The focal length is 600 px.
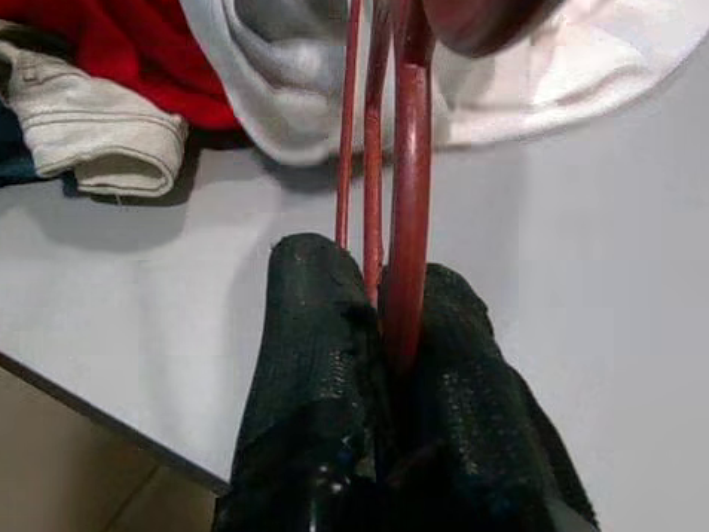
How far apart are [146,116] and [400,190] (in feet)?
0.93

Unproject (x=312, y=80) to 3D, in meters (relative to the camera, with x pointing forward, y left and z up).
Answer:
(0.284, 0.020, 0.090)

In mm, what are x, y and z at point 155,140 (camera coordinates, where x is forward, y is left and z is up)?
(306, 105, 66)

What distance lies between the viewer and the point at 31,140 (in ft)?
1.02

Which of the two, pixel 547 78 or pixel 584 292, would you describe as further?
pixel 547 78

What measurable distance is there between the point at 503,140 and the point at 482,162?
0.080ft

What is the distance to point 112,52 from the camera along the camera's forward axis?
32.2 cm

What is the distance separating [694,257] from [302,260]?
22.2 cm

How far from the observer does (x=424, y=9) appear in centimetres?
6.2

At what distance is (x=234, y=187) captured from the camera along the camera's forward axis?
12.57 inches

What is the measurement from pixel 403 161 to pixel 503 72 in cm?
31.9

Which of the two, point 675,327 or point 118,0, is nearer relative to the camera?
point 675,327

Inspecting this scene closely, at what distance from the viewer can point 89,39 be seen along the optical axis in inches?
12.65

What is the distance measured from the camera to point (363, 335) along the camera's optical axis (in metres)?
0.07

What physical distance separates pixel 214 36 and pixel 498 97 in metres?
0.18

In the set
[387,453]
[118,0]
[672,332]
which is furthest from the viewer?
[118,0]

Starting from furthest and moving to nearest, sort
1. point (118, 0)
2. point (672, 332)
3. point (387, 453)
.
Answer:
point (118, 0) > point (672, 332) > point (387, 453)

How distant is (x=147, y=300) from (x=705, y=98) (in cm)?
31.6

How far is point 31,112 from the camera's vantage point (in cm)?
31.3

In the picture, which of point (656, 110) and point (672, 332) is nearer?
point (672, 332)

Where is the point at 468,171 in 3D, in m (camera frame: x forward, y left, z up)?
(0.305, -0.058, 0.048)

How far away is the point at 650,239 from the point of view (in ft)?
0.85

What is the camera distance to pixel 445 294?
0.250 ft
